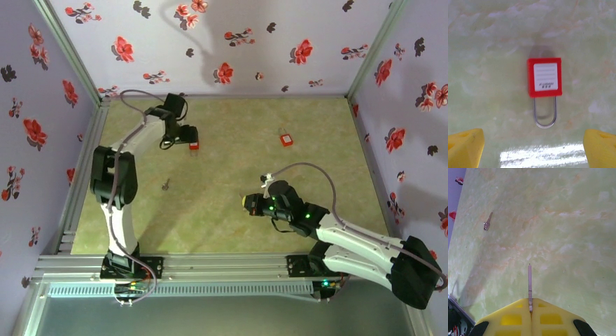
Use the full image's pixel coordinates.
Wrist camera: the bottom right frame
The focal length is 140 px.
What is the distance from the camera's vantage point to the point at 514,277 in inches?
10.35

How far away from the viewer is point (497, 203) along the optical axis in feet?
1.164

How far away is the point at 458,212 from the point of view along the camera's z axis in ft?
1.829

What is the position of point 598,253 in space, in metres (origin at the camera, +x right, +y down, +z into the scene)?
(0.082, 0.002, 0.170)

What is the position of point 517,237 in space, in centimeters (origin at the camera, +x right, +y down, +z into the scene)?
(-3.0, -2.9, 27.8)

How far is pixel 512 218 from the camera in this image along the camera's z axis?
300 millimetres

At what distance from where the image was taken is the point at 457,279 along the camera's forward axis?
443 mm

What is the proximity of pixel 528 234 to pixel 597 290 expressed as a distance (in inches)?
5.89

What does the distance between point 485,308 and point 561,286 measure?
20.7 cm

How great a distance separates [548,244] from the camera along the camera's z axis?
223 mm

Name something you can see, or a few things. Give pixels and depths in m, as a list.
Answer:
- loose key (488, 221): 0.373 m

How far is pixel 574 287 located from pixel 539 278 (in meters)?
0.062

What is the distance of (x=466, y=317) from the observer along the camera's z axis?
14.07 inches

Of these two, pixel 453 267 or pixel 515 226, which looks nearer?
pixel 515 226

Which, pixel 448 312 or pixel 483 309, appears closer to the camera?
pixel 483 309

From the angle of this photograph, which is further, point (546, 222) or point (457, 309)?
point (457, 309)

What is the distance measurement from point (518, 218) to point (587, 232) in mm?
151

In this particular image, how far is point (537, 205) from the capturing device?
0.256 metres
